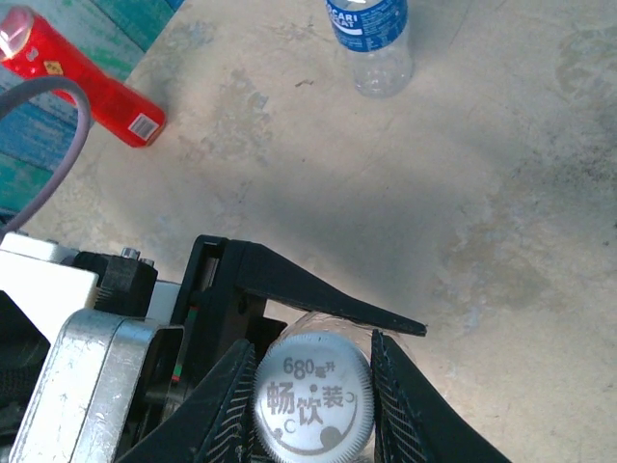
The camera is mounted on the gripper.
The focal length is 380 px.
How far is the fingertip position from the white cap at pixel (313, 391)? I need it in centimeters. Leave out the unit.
1.2

